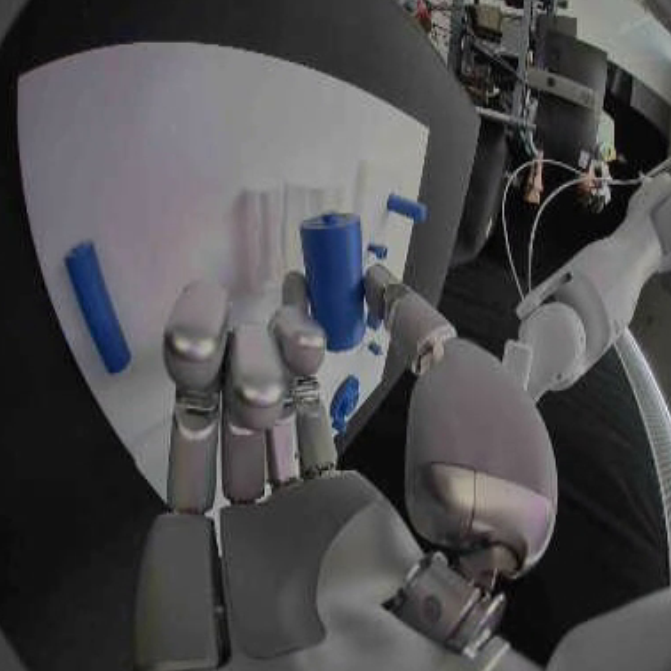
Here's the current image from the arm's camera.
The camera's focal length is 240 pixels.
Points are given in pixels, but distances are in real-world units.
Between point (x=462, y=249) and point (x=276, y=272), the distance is 57.7 inches.
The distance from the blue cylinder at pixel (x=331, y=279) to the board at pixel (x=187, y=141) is 3.8 inches.
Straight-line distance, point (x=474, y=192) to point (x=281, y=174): 56.5 inches.
